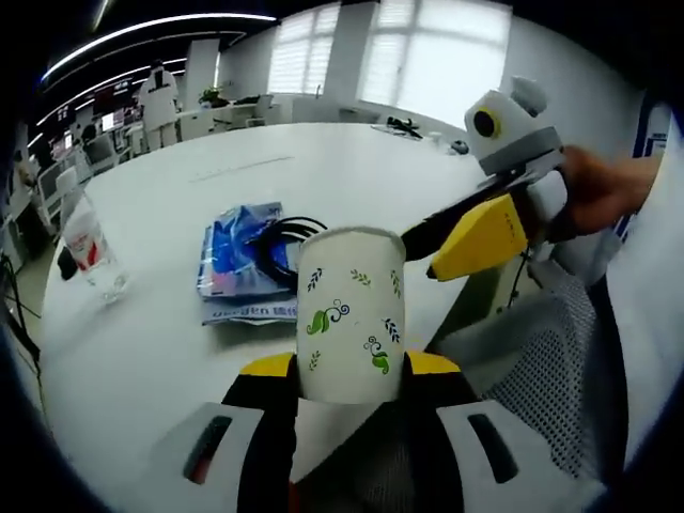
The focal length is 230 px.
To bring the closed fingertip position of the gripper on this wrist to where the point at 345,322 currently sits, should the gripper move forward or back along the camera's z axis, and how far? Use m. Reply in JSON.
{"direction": "back", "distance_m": 0.032}

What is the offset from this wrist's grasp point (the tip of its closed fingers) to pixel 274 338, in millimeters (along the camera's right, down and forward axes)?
(-72, 32, 80)

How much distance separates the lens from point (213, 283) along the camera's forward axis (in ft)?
0.687

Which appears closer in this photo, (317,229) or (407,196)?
(317,229)

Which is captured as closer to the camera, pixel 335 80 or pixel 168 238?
pixel 168 238

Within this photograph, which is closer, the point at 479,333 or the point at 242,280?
the point at 479,333

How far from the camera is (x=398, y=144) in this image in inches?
41.33

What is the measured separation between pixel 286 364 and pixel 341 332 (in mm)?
31

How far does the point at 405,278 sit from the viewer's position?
30.0cm

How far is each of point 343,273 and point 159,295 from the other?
0.256m

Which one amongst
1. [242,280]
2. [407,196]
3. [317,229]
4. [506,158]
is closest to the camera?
[506,158]

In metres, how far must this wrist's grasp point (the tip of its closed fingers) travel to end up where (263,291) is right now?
0.130

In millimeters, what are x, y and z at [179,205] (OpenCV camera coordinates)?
(-339, -97, 348)

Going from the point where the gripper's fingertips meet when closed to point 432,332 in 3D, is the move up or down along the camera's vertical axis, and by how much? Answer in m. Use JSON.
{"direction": "down", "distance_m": 0.040}

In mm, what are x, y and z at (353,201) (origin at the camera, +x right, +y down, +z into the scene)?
(7, -107, 448)

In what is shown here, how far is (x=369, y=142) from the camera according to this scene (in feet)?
3.124

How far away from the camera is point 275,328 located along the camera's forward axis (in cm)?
21.2

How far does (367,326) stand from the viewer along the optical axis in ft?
0.301

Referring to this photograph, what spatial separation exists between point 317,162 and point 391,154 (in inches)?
14.64

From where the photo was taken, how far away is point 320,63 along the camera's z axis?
2.679 m

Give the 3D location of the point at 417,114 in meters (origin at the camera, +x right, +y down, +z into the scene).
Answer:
(0.782, -1.617, 2.180)

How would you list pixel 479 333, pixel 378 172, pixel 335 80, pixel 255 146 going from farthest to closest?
1. pixel 335 80
2. pixel 255 146
3. pixel 378 172
4. pixel 479 333

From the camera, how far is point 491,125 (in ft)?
0.419

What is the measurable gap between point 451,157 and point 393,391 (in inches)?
52.96

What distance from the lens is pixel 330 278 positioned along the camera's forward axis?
101mm

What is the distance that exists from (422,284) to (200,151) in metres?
0.820

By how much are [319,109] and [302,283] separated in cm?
213.5
